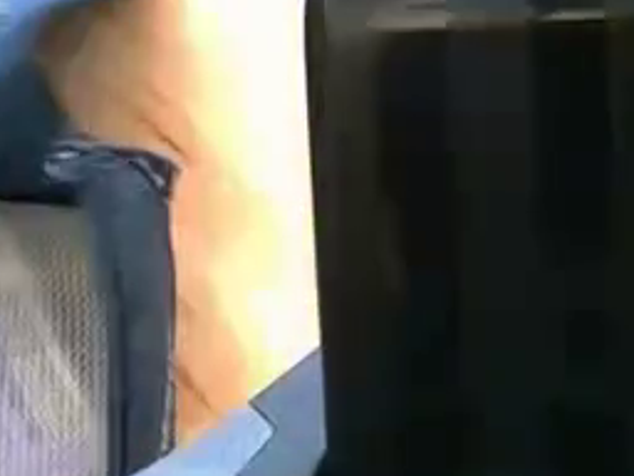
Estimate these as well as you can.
A straight line from the dark ribbed rectangular block at pixel <573, 202> to the spot at <330, 18> would be 1 inch long.
Taking depth into account, the spot at <573, 437> and the spot at <543, 132> are 1 inch apart.
Out of the spot at <508, 70> and the spot at <142, 142>, closest to the camera is the spot at <508, 70>.
The spot at <330, 18> is at a depth of 3 inches.
